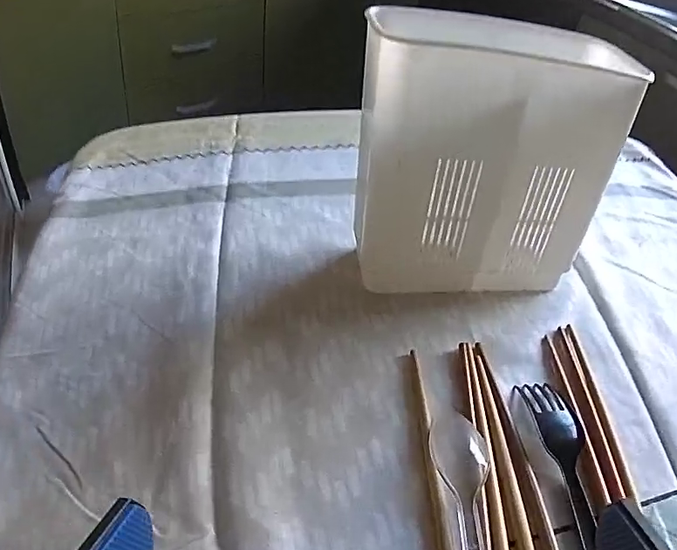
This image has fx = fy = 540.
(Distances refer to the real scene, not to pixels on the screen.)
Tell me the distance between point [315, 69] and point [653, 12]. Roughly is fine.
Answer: 1.14 m
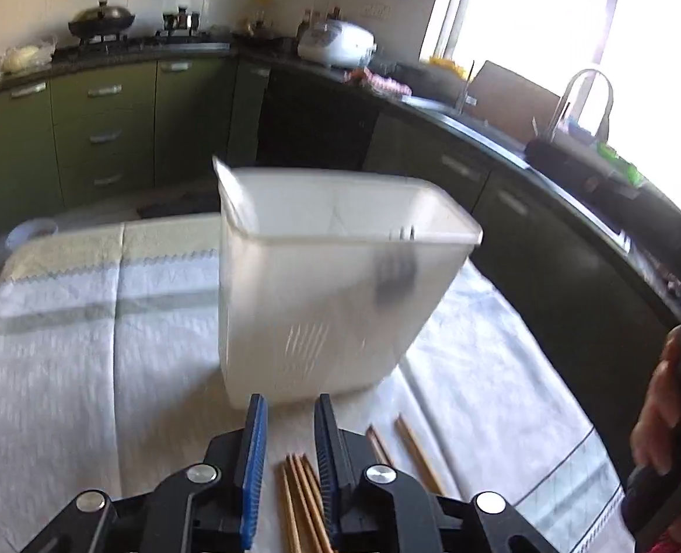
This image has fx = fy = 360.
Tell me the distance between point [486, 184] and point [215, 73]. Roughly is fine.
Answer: 1.29 m
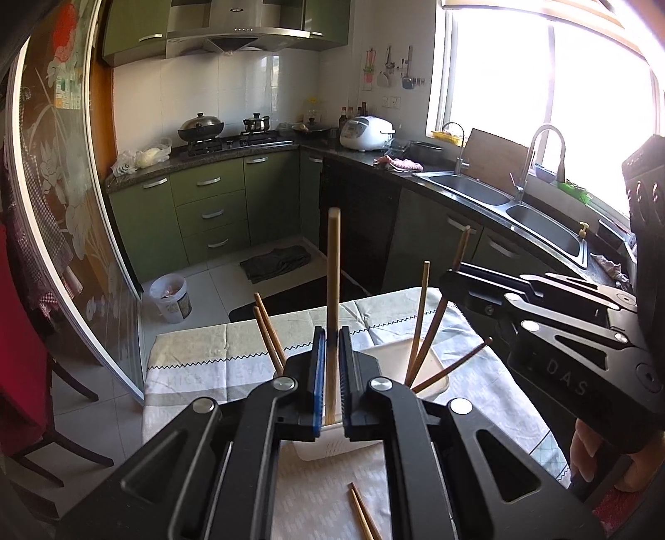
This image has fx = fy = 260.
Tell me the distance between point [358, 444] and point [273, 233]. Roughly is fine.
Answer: 1.72 m
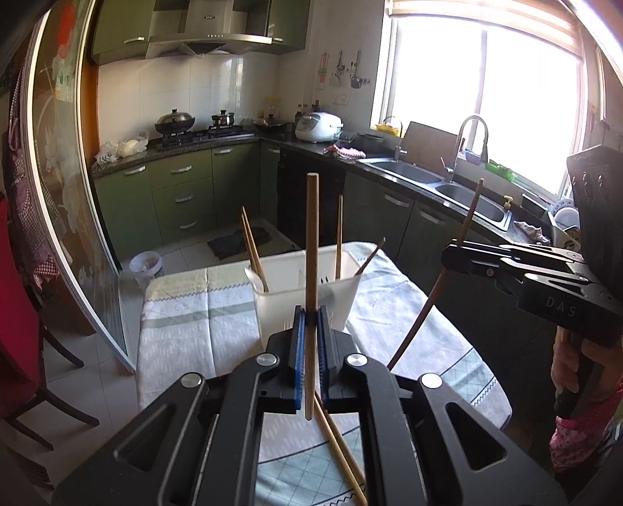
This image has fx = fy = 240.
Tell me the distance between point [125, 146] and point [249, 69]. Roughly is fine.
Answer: 1.31 m
